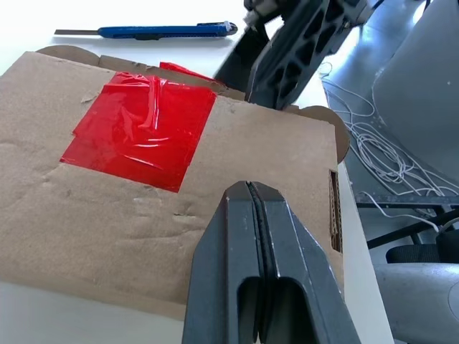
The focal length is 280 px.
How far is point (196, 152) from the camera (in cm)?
11.6
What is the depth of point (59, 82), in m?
0.127
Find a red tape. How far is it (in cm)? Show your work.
Pixel: (140, 128)
Endpoints: (86, 112), (198, 142)
Apparent size = √((198 − 86)² + (142 − 112)²) = 116 px
Real size ≈ 5.0 cm
Depth = focal length × real size ÷ apparent size = 280 × 5.0 ÷ 116 = 12.1 cm
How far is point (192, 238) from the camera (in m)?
0.093
